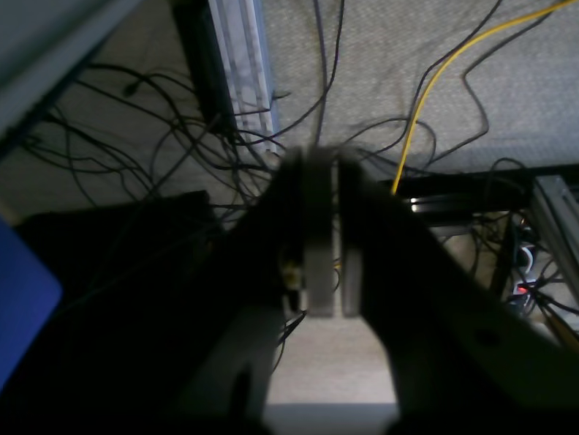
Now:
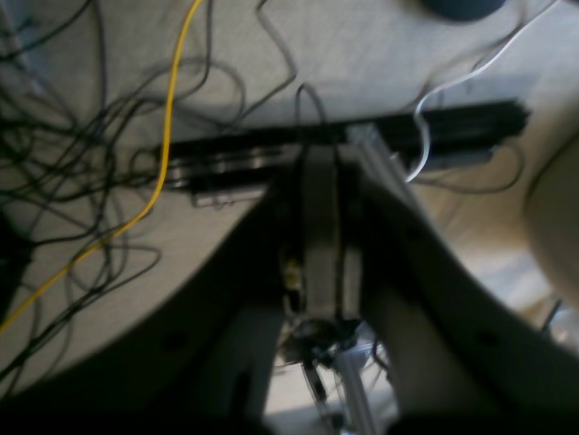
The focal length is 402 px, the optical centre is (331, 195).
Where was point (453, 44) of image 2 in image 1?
out of view
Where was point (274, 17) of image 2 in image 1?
[479, 80]
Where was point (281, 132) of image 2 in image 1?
[466, 178]
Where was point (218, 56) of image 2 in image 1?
[418, 113]
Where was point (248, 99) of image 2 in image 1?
[438, 149]
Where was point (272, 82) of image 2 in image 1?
[463, 135]
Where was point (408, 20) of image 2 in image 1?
out of view
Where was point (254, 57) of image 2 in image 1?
[451, 114]
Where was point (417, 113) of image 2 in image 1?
out of view
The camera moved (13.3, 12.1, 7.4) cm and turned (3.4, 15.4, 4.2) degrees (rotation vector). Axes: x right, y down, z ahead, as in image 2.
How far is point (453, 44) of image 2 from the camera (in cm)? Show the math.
In image 1: out of view, so can't triangulate
Depth ≈ 72.6 cm
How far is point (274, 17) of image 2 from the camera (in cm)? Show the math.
In image 1: (479, 80)
Lens distortion: small
Without the rotation = (479, 80) rotated by (-3.4, -15.4, -4.2) degrees = (356, 105)
Disparity in y = 105 − 17 = 88 px
Pixels from centre = 105 − 195 = -90 px
Depth = (focal length × move down − pixels from centre × move ahead) / disparity = (402 × 12.1 − (-90) × 7.4) / 88 = (4864.2 − (-666)) / 88 = 5530.2 / 88 = 62.8 cm
